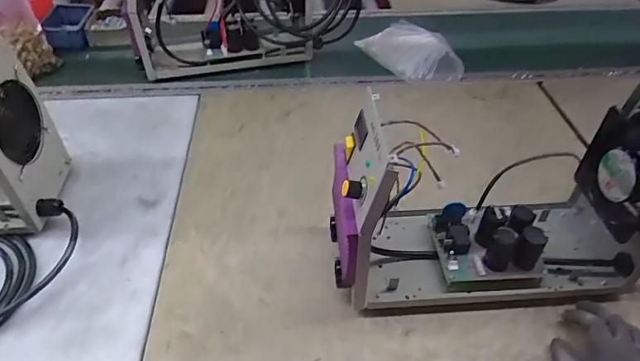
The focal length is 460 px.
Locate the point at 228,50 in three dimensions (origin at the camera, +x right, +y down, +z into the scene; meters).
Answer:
(-0.202, -0.286, 1.017)

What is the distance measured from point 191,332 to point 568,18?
1180mm

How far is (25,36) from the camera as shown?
0.939 metres

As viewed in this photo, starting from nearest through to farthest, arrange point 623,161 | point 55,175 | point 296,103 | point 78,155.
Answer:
1. point 623,161
2. point 55,175
3. point 78,155
4. point 296,103

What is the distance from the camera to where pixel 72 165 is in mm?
769

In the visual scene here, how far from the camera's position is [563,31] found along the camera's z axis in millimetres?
1134

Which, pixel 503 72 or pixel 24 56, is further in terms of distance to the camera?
pixel 503 72

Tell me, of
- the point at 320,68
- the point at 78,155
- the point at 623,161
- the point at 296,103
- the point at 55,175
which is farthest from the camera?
the point at 320,68

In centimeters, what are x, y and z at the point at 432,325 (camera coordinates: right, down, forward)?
(13.8, 17.8, 56.4)

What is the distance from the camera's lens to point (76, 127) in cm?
88.5

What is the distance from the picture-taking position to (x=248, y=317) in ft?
1.846

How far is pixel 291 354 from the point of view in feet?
1.755

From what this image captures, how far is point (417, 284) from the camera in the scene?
59.4 cm

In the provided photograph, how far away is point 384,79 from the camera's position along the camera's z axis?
100.6cm

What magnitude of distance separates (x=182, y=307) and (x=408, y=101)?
1.867 feet

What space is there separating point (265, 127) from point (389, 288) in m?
0.379

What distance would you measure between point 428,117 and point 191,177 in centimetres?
44.7

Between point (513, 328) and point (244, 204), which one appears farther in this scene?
point (244, 204)

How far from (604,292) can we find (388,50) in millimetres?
733

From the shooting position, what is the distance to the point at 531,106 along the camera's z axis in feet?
3.086

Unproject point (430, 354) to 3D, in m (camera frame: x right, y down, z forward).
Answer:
(0.128, 0.202, 0.534)

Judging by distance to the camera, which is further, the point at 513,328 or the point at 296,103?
the point at 296,103

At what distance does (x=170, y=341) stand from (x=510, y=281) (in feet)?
1.400
